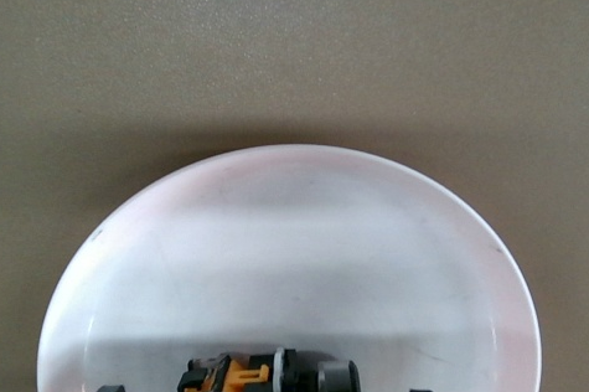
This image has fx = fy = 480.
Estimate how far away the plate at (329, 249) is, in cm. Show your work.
Real size ≈ 18.1 cm
Edges: (41, 333), (538, 333)
Size in the image = 538 − 41 = 497 px
Distance = focal length × real size / size in the image = 480 × 18.1 / 497 = 17.5 cm
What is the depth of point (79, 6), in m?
0.16
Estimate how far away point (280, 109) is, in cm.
16.8
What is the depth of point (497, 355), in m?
0.19
